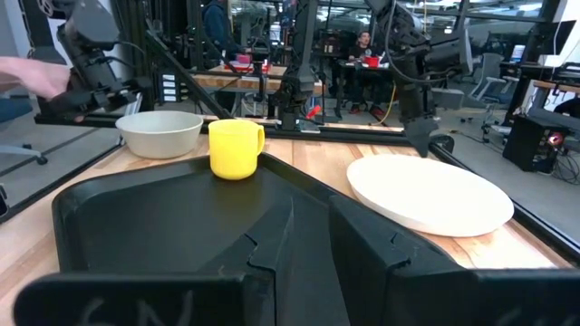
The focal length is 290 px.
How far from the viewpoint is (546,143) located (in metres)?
2.887

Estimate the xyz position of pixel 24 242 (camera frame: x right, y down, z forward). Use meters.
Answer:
(-0.309, 0.092, 0.341)

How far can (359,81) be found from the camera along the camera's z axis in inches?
159.48

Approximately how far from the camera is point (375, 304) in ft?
0.217

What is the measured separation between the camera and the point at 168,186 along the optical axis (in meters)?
0.487

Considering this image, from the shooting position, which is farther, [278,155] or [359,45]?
[359,45]

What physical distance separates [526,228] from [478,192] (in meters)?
0.100

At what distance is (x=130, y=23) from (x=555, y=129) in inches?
143.83

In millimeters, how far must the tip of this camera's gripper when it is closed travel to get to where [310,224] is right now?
313

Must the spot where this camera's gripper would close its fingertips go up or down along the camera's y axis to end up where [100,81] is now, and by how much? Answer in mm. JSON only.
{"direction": "up", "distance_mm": 138}

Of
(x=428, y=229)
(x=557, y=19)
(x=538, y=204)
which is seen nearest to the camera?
(x=428, y=229)

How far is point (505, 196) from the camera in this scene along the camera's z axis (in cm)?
48.9

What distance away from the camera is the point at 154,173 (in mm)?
497

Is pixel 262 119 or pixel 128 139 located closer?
pixel 128 139

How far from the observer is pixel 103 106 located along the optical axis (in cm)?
43.3

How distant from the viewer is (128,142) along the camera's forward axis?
584mm

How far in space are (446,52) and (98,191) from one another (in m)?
0.606

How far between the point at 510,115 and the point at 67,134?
5193 millimetres

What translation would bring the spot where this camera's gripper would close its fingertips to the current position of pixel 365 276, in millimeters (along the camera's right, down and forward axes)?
(8, 9, -39)

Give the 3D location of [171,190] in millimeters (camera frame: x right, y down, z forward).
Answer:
(-189, 44, 472)

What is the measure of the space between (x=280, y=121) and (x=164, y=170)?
1.136 ft

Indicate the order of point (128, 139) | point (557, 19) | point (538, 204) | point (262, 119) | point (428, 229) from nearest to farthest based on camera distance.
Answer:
point (428, 229)
point (128, 139)
point (262, 119)
point (538, 204)
point (557, 19)

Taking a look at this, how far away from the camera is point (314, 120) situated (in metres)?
0.811

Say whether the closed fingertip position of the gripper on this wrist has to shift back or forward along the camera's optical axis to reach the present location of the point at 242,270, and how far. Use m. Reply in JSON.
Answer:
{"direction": "back", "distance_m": 0.051}

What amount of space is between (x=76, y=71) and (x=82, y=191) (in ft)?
0.578

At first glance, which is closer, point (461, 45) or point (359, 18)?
point (461, 45)

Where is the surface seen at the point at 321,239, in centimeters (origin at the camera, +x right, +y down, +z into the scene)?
(4.2, 9.9, 38.4)
